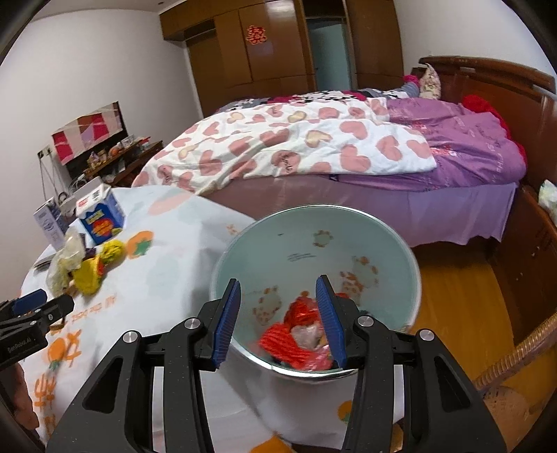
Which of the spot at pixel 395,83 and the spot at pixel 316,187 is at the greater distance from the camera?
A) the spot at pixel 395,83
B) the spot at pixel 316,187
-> A
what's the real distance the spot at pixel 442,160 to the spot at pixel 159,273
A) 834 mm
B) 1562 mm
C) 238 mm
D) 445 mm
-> A
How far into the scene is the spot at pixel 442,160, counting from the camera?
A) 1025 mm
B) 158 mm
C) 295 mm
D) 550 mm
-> D
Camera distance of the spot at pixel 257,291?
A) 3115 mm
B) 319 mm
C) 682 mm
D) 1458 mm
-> B
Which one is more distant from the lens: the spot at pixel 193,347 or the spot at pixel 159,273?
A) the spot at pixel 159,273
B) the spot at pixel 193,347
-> A
